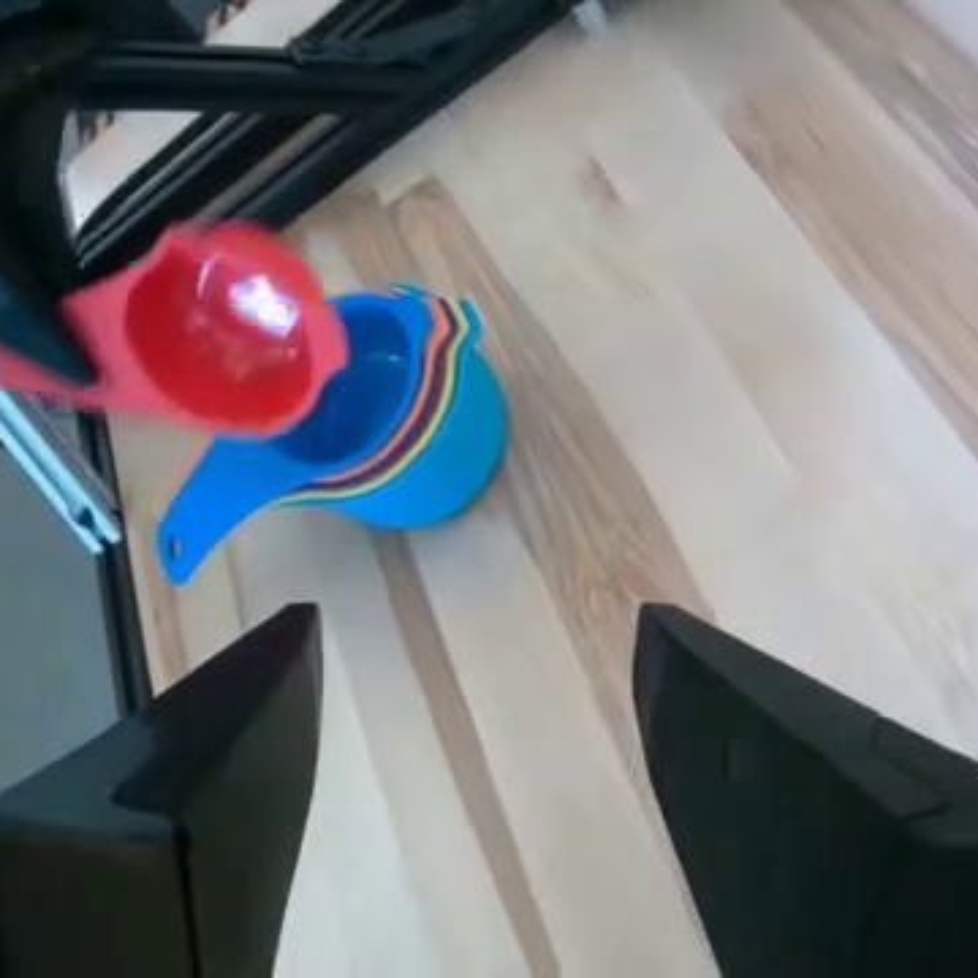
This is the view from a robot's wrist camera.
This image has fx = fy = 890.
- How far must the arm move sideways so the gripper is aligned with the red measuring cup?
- Left by 0.07 m
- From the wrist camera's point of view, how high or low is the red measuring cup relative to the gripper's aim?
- Up by 0.01 m
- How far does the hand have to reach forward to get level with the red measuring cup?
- 0.16 m
